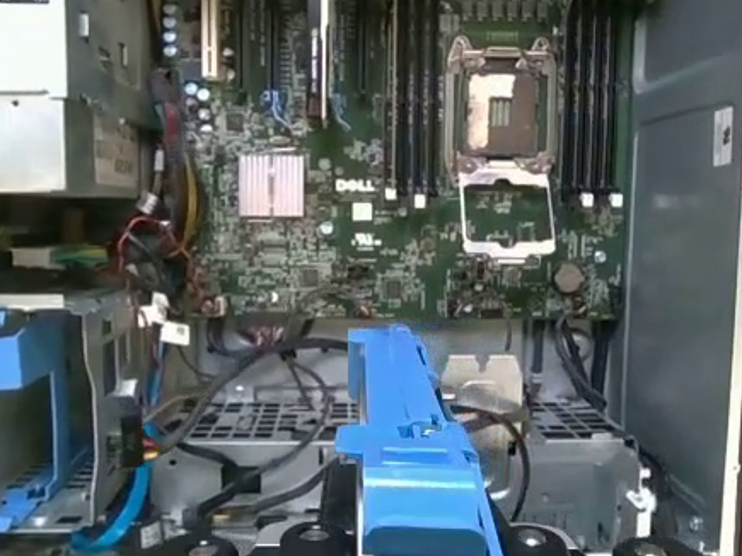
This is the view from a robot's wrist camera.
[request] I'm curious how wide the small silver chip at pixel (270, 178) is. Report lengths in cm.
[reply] 4.4 centimetres
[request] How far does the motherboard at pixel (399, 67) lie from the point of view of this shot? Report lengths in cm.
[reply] 45.6 centimetres
